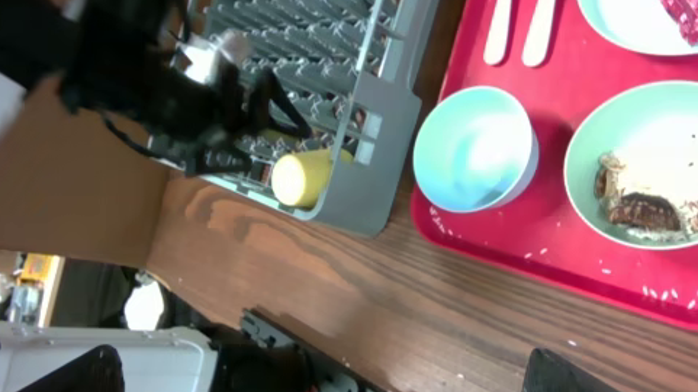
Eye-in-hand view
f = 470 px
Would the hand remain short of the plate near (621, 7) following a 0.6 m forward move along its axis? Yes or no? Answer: No
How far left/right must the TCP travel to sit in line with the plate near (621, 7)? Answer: Right by 0.253 m
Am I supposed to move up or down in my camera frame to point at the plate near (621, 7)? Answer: Up
